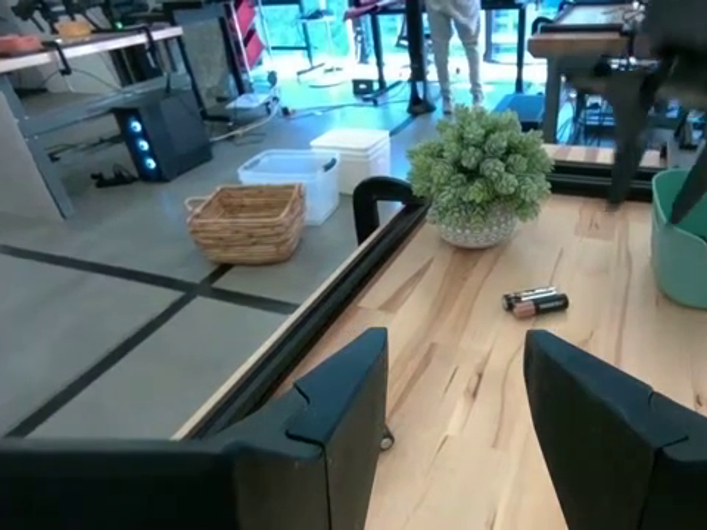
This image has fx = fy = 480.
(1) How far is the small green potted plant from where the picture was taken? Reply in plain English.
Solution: In camera coordinates, the small green potted plant has a depth of 0.451 meters.
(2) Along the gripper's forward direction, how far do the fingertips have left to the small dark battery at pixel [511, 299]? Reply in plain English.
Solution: The remaining forward travel before the fingers are even with the small dark battery at pixel [511, 299] is 0.302 meters.
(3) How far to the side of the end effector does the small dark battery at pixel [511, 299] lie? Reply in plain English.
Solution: With respect to the gripper tips, the lateral displacement of the small dark battery at pixel [511, 299] is 0.074 meters right.
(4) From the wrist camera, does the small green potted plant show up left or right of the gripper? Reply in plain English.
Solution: In the photo, the small green potted plant is found to the right of the gripper.
